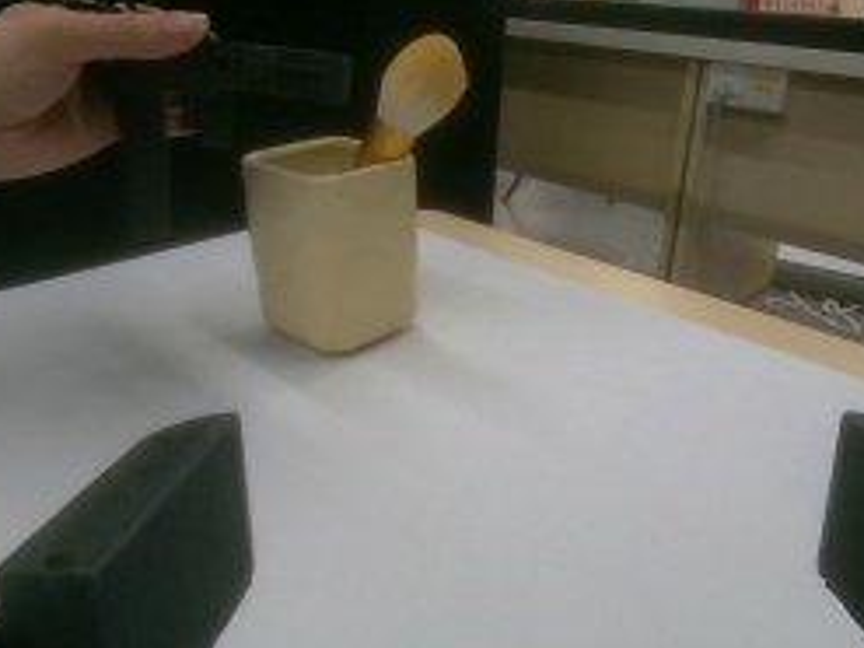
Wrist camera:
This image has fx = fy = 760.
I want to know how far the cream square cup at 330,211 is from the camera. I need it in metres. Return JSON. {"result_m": 0.406}
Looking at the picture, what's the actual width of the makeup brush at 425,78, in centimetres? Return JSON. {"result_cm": 3.3}
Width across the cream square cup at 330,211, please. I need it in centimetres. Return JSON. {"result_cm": 9.3}
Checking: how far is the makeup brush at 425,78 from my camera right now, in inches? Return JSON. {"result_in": 15.8}
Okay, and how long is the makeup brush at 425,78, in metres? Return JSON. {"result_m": 0.074}
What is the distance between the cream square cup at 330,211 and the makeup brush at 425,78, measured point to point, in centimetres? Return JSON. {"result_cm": 8.6}
